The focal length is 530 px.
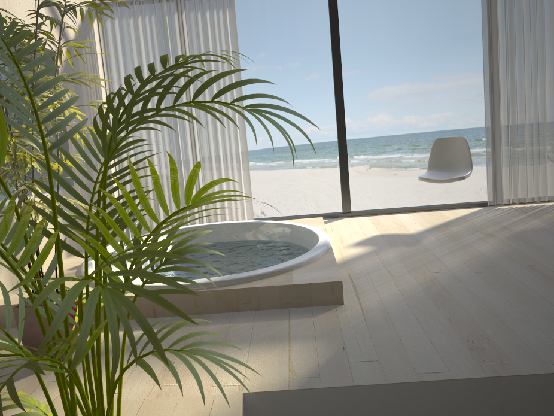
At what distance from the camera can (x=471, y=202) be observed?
485cm

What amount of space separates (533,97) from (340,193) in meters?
10.7

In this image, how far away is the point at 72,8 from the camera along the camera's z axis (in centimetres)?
232

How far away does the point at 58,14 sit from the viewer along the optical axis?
150 inches

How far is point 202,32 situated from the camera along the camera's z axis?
452 cm

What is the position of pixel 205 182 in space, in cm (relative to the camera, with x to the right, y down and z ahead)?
(-64, -23, 471)

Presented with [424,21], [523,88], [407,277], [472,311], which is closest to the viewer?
[472,311]

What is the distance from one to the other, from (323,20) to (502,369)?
44.9 ft

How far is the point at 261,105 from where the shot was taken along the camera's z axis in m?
1.16

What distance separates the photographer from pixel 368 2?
46.5ft

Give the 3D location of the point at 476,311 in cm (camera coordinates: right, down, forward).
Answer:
(93, 48, 249)

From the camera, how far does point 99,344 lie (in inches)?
45.7

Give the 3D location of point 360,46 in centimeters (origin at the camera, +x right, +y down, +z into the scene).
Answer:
(230, -443, 1440)

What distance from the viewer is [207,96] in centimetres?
460

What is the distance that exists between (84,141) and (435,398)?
4.82ft

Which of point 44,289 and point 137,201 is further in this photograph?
point 137,201

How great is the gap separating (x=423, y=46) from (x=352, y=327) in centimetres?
1319

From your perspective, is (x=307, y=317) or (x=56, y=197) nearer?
(x=56, y=197)

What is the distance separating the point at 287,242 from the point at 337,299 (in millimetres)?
1351

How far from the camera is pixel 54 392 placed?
6.76 ft

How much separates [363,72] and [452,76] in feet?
7.79

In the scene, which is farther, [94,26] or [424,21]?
[424,21]

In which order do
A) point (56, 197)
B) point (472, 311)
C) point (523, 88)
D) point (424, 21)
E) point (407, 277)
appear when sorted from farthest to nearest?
point (424, 21), point (523, 88), point (407, 277), point (472, 311), point (56, 197)
